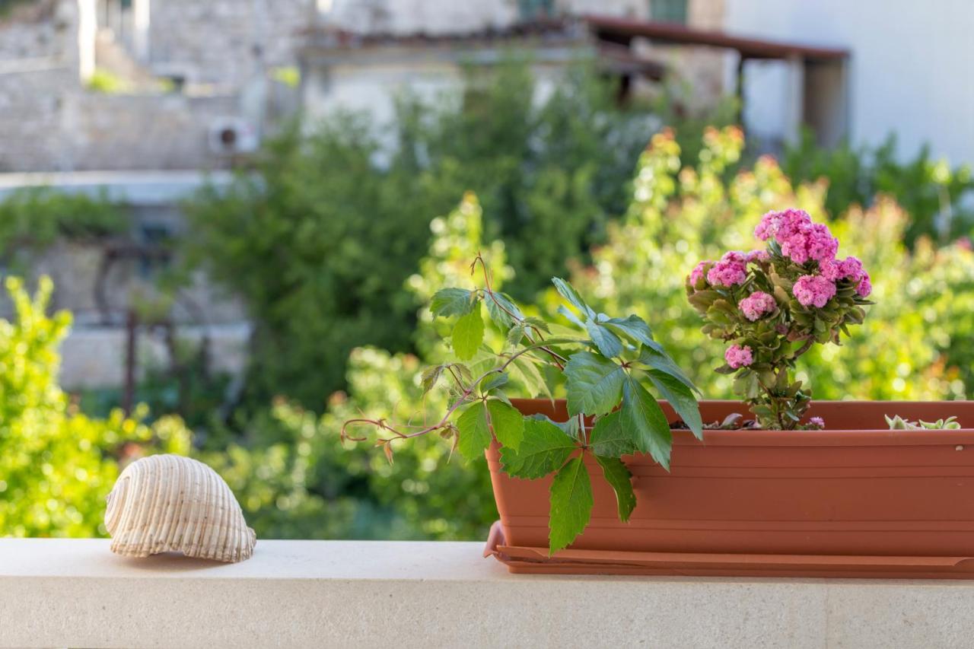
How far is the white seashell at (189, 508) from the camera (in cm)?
297.4
